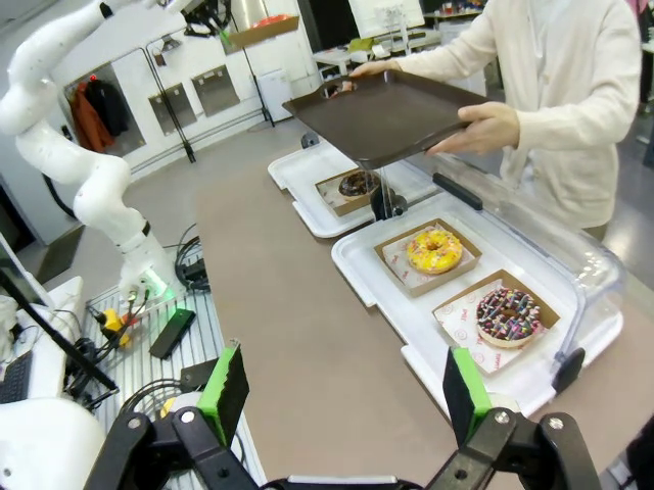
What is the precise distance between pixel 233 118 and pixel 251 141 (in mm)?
568

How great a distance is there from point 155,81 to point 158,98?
0.697ft

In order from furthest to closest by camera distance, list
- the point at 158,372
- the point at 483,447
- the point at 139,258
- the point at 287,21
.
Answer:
the point at 139,258
the point at 158,372
the point at 287,21
the point at 483,447

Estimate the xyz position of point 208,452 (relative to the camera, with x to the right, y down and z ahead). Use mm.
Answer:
(-29, 49, 79)

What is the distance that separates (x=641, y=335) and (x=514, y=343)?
0.222 meters

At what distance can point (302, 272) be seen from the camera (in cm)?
70.8

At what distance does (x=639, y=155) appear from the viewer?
6.836 ft

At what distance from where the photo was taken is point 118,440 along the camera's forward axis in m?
0.079

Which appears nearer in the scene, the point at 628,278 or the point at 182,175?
the point at 628,278

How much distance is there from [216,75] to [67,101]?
5.751ft

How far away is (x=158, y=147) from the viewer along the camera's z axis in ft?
12.987

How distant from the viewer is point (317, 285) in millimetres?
669

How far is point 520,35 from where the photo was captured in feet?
1.882

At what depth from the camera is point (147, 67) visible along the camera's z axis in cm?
340.5

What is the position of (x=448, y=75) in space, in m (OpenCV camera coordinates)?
(0.274, -0.405, 0.746)

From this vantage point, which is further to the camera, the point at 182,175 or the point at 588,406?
the point at 182,175

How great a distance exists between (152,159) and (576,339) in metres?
4.526

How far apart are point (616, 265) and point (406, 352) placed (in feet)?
0.969

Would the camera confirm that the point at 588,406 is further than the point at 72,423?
Yes

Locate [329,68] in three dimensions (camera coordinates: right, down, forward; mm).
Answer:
(22, -1958, 3607)

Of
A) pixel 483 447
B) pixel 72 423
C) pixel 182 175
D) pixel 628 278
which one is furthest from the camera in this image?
pixel 182 175

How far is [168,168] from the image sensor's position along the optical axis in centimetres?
399.9

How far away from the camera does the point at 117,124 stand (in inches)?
139.63
